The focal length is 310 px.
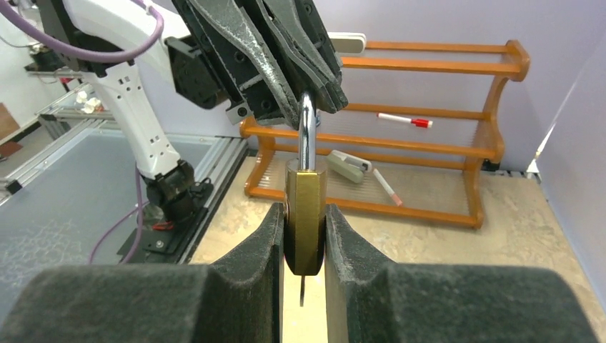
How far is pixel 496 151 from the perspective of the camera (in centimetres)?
53.1

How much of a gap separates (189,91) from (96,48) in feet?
0.598

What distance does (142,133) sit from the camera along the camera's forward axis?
50.9 cm

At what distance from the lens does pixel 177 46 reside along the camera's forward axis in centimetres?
29.1

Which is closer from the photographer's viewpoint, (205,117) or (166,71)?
(166,71)

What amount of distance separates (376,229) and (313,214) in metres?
0.529

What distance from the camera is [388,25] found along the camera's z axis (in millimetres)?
612

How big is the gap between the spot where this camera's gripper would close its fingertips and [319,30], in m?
0.096

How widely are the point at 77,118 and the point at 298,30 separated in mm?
1330

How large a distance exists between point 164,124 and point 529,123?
0.951 meters

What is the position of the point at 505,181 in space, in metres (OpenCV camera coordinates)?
(0.454, 0.010, 0.710)

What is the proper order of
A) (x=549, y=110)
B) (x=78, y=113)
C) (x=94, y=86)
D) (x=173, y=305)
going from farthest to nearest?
(x=78, y=113) → (x=549, y=110) → (x=94, y=86) → (x=173, y=305)

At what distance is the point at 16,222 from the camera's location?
2.256 ft

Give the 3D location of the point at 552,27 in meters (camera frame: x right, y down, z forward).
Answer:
(0.445, -0.273, 0.561)

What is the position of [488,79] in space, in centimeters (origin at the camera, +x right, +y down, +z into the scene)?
(36.9, -19.9, 63.1)

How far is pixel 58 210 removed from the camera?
709 millimetres

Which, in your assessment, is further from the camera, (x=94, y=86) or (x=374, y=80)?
(x=374, y=80)

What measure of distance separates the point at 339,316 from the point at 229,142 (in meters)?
0.854

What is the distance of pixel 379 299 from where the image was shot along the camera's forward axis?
43mm

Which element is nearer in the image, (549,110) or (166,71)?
(166,71)

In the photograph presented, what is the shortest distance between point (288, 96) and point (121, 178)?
2.630 ft

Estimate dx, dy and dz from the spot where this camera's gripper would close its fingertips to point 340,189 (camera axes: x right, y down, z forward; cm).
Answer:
(7.4, 1.5, 55.8)

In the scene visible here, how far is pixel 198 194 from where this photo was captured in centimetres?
70.2

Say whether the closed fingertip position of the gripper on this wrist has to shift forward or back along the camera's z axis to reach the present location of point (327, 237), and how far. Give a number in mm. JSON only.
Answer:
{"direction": "back", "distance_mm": 41}

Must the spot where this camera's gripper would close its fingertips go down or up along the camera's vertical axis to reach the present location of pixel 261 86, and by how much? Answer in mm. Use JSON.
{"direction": "up", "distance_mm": 63}

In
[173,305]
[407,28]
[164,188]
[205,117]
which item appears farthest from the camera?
[205,117]

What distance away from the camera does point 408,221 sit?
635 mm
